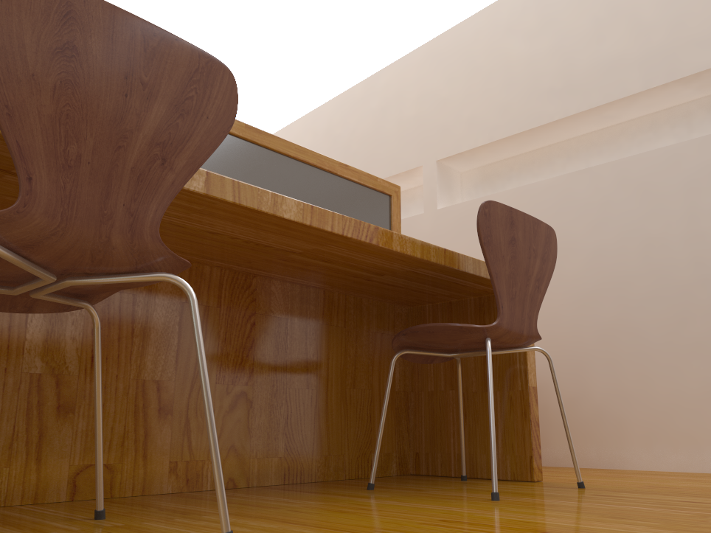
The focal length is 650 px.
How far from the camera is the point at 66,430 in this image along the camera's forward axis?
1377 mm

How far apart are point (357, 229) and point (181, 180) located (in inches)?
23.7

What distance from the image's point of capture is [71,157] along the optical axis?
813 mm

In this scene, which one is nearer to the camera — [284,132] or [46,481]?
[46,481]

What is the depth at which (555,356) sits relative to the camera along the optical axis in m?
2.69

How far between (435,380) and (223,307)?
0.79 m

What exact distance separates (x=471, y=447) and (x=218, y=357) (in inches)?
33.1

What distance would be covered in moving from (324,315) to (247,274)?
302 mm

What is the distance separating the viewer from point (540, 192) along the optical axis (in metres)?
2.87

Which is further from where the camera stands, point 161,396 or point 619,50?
point 619,50

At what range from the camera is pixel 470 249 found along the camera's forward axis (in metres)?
3.07

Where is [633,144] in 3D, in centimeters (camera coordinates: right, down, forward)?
(121, -53, 284)

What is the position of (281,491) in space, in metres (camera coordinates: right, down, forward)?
(-0.18, 0.54, 1.58)

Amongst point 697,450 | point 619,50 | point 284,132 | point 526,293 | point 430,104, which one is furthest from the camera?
point 284,132

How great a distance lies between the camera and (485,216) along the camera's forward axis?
156 cm

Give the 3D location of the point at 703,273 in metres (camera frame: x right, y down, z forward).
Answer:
(1.25, 0.03, 2.34)

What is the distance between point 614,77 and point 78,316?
230cm

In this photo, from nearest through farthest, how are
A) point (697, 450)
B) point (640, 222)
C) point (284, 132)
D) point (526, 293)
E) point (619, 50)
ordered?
point (526, 293), point (697, 450), point (640, 222), point (619, 50), point (284, 132)

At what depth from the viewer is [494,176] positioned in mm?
3317

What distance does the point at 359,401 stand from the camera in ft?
6.66

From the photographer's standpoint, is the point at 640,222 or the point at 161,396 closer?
the point at 161,396

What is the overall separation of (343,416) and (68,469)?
2.70 feet

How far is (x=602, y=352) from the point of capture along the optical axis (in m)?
2.55
